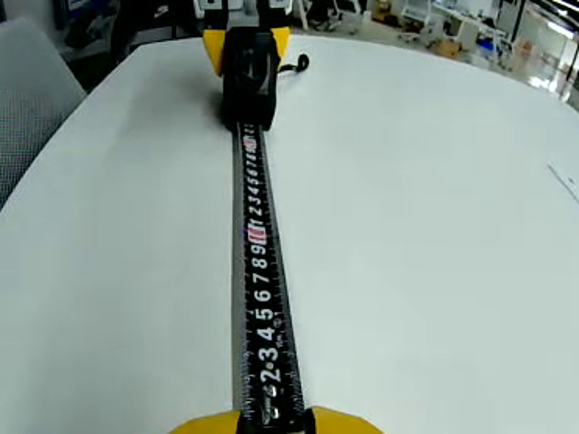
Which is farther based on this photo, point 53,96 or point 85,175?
point 53,96

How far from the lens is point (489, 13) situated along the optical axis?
12.526 ft

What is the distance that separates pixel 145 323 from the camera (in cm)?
14.2

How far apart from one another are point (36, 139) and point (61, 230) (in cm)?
18.4

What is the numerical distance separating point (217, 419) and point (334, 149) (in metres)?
0.225

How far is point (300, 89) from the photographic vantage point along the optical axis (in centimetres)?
35.8

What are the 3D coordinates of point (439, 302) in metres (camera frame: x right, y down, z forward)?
(0.085, 0.046, 0.168)

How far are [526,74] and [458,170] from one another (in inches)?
204.63

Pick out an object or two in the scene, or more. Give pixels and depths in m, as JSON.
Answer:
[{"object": "blade", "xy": [259, 273], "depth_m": 0.162}]

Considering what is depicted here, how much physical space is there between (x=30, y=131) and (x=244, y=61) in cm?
24.0

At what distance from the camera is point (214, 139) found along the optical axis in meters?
0.265

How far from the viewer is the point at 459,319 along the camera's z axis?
0.160m

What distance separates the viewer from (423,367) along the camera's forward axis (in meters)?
0.139

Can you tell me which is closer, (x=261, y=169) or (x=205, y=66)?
(x=261, y=169)

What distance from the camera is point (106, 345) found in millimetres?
130

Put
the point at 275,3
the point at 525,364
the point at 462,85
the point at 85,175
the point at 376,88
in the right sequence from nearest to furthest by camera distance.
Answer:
the point at 525,364
the point at 85,175
the point at 275,3
the point at 376,88
the point at 462,85

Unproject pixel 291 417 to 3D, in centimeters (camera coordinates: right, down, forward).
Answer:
(0.1, 7.6, 11.0)

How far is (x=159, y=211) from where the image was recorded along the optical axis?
7.80 inches
